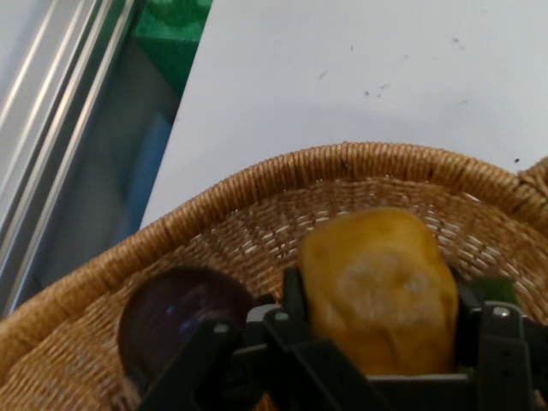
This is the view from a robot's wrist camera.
**Verify: the spot at pixel (325, 114) has smaller depth from the camera than the spot at pixel (497, 293).
(1) No (2) Yes**
1

**how far away is the spot at pixel (14, 365) from the camera in this shot
(1) 0.12 m (2) 0.25 m**
2

**Would you say the spot at pixel (251, 277) sits under 0.4 m away from the camera?
(1) Yes (2) No**
1

**In this picture, how far from the camera is the spot at pixel (370, 64)?
(1) 0.38 m (2) 0.19 m**
1

**Check whether the spot at pixel (282, 330) lies at a greater depth than the spot at pixel (439, 187).
(1) Yes (2) No**
2

